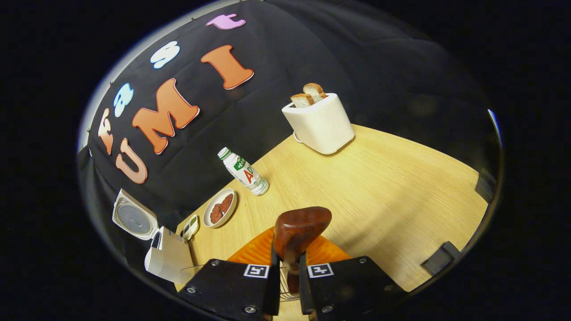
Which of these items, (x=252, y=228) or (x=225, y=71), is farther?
(x=225, y=71)

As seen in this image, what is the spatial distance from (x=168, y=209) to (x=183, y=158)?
51.6 cm

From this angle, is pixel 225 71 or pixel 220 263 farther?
pixel 225 71

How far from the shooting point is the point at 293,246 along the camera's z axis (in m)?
0.080

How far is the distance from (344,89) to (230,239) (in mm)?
944

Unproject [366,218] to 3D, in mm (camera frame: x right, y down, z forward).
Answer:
(141, 110, 209)

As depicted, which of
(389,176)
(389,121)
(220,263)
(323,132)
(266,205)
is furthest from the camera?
(389,121)

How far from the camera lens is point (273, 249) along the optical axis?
93 millimetres

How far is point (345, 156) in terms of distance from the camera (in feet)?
1.197

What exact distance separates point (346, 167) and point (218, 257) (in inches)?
18.85

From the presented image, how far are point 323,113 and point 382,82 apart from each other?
52.2 centimetres

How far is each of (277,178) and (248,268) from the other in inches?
16.23

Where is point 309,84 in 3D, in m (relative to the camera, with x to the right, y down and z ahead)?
(0.060, -0.239, 0.325)

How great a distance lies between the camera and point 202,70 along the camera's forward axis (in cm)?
46.1

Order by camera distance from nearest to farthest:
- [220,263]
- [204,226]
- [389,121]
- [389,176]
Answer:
1. [220,263]
2. [389,176]
3. [204,226]
4. [389,121]

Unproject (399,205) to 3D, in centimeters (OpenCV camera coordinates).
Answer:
(19.6, 8.3, 18.2)

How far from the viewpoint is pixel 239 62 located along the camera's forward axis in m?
0.500

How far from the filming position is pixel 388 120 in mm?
602

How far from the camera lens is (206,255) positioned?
0.342 metres

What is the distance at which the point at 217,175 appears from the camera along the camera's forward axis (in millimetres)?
749

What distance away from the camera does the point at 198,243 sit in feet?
1.384

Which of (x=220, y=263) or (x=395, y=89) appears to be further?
(x=395, y=89)

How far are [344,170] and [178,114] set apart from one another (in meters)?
0.766
